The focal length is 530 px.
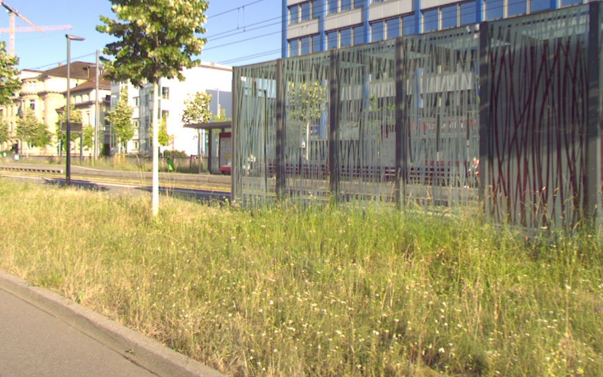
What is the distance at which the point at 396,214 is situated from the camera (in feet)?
20.6

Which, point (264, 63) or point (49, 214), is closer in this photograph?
point (264, 63)

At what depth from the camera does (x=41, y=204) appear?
1206cm

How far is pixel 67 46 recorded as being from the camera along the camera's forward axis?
1545 cm

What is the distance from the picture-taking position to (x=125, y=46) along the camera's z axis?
9.25 m

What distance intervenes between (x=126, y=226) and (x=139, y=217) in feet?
1.65

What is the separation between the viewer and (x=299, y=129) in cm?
869

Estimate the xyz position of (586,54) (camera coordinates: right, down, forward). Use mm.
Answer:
(3079, -1412, 5807)

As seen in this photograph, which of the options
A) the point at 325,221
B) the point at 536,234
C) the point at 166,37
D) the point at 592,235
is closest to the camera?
the point at 592,235

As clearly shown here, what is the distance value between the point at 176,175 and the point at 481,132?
23.2 m

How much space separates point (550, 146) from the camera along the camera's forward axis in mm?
6211

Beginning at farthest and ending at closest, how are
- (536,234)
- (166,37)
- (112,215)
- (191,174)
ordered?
(191,174), (112,215), (166,37), (536,234)

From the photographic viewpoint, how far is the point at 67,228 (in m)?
9.09

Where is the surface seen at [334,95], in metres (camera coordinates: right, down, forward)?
(0.50, -1.39, 8.09)

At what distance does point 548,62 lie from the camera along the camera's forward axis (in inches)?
241

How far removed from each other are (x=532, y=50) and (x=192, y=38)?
5371 mm

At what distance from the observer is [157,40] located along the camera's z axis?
889cm

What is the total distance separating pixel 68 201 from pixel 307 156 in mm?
6619

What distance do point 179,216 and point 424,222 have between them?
498 centimetres

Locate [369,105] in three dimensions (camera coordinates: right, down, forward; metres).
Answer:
(0.96, -1.17, 7.62)

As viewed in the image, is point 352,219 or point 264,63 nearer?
point 352,219

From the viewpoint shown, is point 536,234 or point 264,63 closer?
point 536,234

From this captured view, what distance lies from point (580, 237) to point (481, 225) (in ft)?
3.28
